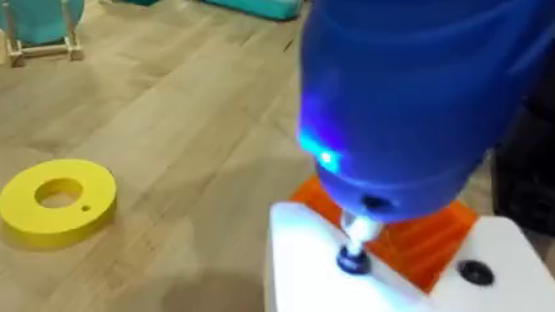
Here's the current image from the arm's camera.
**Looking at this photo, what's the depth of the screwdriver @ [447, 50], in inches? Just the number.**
3.8

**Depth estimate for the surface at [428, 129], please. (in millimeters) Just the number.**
108

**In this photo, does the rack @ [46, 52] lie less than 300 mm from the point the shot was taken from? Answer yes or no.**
no

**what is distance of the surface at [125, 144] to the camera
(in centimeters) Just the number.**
45.9

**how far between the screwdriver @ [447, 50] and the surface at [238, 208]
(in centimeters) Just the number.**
32.3

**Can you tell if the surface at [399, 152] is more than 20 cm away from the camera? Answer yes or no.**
no

